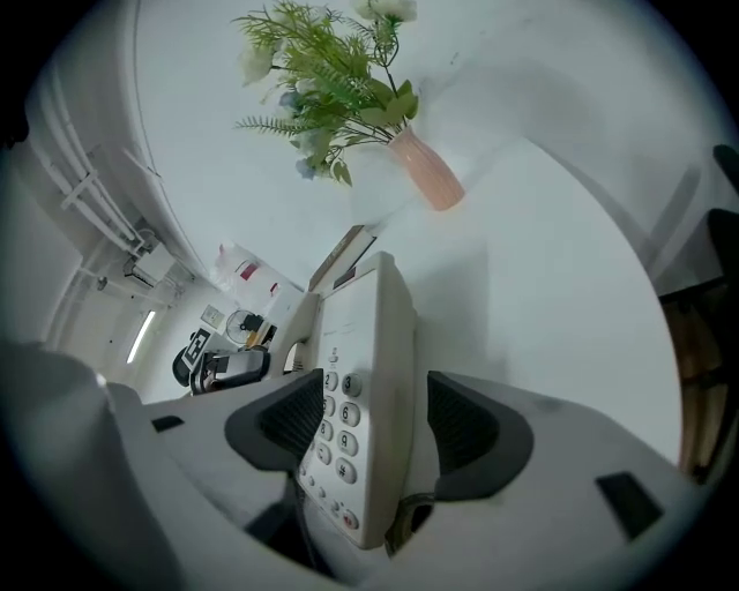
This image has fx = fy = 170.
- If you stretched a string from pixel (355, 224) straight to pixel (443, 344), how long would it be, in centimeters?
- 49.3 centimeters
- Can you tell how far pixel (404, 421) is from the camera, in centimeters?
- 9.8 centimeters
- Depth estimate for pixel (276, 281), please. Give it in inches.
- 46.7 inches
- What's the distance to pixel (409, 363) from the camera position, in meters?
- 0.122 meters
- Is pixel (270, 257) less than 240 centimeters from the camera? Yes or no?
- yes
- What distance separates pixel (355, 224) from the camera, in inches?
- 21.2 inches
